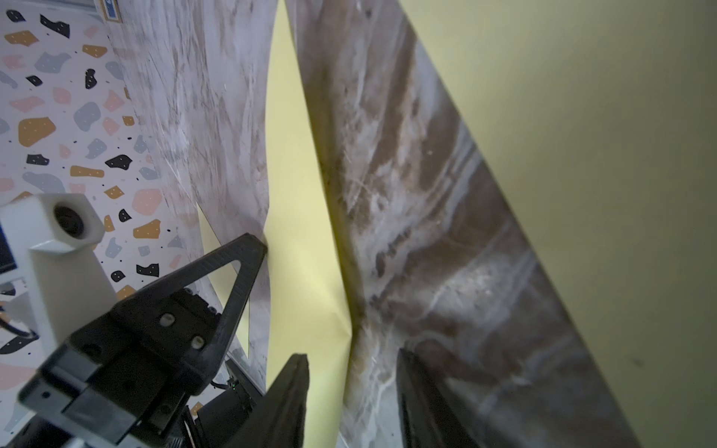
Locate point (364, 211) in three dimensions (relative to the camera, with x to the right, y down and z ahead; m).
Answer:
(0.004, -0.004, 0.091)

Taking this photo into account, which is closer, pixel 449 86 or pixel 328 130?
pixel 449 86

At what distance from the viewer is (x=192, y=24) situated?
163 mm

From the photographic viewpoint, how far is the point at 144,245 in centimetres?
56.8

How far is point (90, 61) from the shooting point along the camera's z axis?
0.541 metres

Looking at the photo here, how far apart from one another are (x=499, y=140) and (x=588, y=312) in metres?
0.037

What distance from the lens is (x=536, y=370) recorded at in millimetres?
61

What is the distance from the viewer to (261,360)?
0.916ft

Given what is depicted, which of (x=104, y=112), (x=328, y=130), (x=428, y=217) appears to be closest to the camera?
(x=428, y=217)

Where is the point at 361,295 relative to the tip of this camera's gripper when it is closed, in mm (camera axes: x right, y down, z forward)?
(3, -22, 11)

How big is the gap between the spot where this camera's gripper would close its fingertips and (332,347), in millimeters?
35

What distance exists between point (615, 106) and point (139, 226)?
74.4 cm

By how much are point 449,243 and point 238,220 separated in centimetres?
17.9

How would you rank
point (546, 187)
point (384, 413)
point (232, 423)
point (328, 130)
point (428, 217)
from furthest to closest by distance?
1. point (232, 423)
2. point (384, 413)
3. point (328, 130)
4. point (428, 217)
5. point (546, 187)

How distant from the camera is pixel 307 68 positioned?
0.093 meters

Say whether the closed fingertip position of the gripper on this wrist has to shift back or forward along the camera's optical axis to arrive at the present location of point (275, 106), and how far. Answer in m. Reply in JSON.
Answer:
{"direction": "forward", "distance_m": 0.018}

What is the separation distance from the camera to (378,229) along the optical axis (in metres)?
0.088

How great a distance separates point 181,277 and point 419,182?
6.02 inches

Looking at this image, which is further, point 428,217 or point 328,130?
point 328,130

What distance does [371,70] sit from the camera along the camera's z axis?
73 mm

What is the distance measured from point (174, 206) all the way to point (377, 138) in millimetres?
512

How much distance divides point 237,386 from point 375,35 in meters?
0.451

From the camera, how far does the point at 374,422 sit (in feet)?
0.417

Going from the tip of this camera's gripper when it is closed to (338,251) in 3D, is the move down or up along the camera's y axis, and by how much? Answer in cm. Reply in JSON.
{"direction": "up", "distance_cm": 3.9}

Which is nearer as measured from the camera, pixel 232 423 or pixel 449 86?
pixel 449 86

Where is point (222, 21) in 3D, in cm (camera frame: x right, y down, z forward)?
(-7.0, -9.9, 13.3)

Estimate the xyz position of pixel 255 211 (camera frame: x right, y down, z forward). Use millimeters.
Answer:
(-66, -7, 170)
